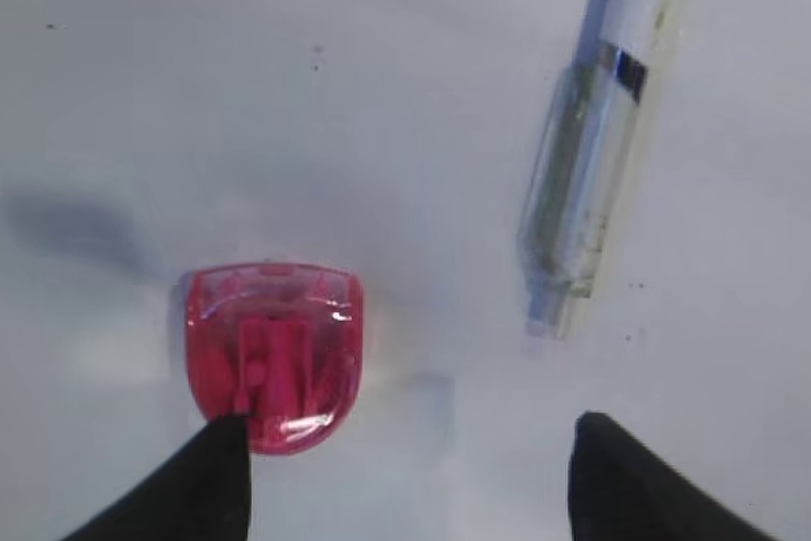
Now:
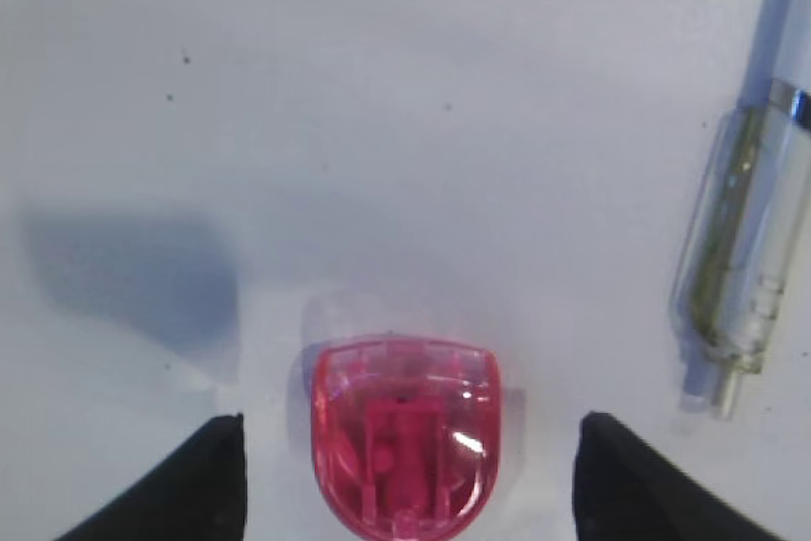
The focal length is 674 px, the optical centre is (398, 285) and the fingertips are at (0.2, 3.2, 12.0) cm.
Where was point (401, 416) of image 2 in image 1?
[272, 332]
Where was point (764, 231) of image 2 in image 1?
[592, 174]
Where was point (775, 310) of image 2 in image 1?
[601, 243]
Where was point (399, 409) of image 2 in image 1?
[270, 326]
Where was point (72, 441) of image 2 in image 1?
out of view
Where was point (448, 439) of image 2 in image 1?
[316, 353]
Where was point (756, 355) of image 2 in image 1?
[586, 282]
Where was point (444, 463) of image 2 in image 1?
[312, 374]
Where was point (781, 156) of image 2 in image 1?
[606, 107]
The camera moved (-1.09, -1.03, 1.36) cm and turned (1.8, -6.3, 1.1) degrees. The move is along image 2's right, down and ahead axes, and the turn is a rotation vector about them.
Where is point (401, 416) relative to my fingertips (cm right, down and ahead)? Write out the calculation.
Match in image 1: (272, 332)
Lens distortion: small
Corrected for the turn = (272, 332) rotated by (-1.8, 6.3, -1.1) degrees = (348, 354)
Parallax in y = 354 - 416 = -62 px
Pixels from centre = 354 - 285 = 69 px
Depth = (focal length * move down - pixels from centre * move ahead) / parallax = (674 * (-1.03) - 69 * 1.36) / (-62) = (-694.22 - 93.84) / (-62) = -788.06 / (-62) = 12.7 cm
Right of the camera = (x - centre x) * depth / focal length = (401 - 398) * 12.7 / 674 = 0.1 cm
Down from the camera = (y - centre y) * depth / focal length = (416 - 285) * 12.7 / 674 = 2.5 cm
Offset = (right, down, depth) - fingertips = (0.1, 2.5, 12.7) - (0.2, 3.2, 12.0) = (-0.1, -0.7, 0.7) cm
Between the fingers? maybe
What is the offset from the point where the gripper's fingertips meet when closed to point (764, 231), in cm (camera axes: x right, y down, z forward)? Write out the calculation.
Match in image 1: (592, 174)
Lens distortion: small
Corrected for the turn = (592, 174) rotated by (-1.8, 6.3, -1.1) degrees = (672, 187)
Parallax in x = 672 - 764 = -92 px
Pixels from centre = 672 - 398 = 274 px
Depth = (focal length * move right - pixels from centre * move ahead) / parallax = (674 * (-1.09) - 274 * 1.36) / (-92) = (-734.66 - 372.64) / (-92) = -1107.3 / (-92) = 12.0 cm
Right of the camera = (x - centre x) * depth / focal length = (764 - 398) * 12.0 / 674 = 6.5 cm
Down from the camera = (y - centre y) * depth / focal length = (231 - 285) * 12.0 / 674 = -1.0 cm
Offset = (right, down, depth) - fingertips = (6.5, -1.0, 12.0) - (0.2, 3.2, 12.0) = (6.3, -4.2, 0.0) cm
Between the fingers? no
